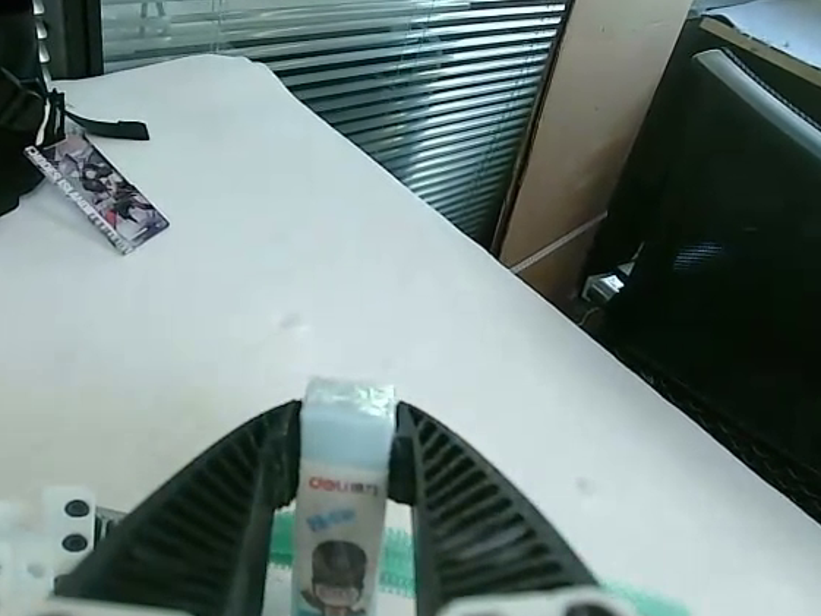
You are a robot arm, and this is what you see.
Q1. How long is the printed card, measured along its longest visible side in cm? Answer in JSON.
A1. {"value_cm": 10.1}

Q2. So how far away from us is the printed card in this picture in cm? Answer in JSON.
A2. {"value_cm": 51.2}

Q3. Could you tell me how far apart the table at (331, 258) and the printed card at (97, 190) really are in cm? Answer in JSON.
A3. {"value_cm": 18.9}

